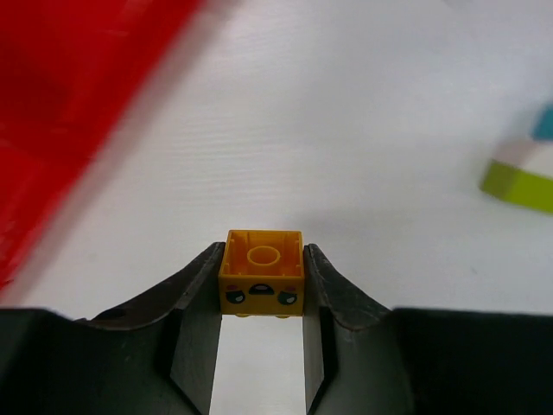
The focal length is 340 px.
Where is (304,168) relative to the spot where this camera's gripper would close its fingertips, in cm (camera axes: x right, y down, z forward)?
(2.7, -4.7, 7.9)

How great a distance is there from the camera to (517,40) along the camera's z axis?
0.194m

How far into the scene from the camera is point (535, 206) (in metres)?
0.191

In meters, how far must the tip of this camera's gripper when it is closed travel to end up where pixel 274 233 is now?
0.017

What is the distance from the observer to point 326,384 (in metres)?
0.069

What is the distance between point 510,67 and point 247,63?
0.518 ft

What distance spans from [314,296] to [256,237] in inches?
1.97

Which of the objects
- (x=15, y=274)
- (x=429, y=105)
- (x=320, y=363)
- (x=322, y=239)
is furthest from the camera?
(x=15, y=274)

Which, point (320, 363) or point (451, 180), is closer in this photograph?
point (320, 363)

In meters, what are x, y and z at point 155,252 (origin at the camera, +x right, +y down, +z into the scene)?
(-0.089, 0.030, 0.258)

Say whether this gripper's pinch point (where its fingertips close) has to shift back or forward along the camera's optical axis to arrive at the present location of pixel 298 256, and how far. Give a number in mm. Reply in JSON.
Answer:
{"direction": "back", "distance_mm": 22}

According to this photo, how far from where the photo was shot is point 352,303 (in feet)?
0.272

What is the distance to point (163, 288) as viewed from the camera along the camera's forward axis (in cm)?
9.4

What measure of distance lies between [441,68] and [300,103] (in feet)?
0.287

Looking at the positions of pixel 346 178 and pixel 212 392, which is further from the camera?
pixel 212 392

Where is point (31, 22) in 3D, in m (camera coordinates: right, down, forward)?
(-0.150, -0.119, 0.208)

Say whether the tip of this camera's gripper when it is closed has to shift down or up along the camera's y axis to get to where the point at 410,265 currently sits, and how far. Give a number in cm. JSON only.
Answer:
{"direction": "down", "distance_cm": 2.1}

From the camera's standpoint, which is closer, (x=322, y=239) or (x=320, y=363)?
(x=320, y=363)

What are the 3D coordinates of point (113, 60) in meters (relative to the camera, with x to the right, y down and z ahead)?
(-0.094, -0.091, 0.198)

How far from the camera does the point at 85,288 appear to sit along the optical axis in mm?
275

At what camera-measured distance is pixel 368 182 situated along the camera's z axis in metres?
0.227

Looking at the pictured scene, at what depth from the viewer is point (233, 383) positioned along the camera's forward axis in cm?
28.8

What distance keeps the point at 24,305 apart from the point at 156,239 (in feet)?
0.465

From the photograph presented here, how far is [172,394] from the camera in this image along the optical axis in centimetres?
7.3

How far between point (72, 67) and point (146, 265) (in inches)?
5.74

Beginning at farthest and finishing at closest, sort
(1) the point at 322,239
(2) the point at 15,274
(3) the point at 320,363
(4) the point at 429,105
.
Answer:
(2) the point at 15,274
(1) the point at 322,239
(4) the point at 429,105
(3) the point at 320,363

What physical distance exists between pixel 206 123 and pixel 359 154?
10.4 centimetres
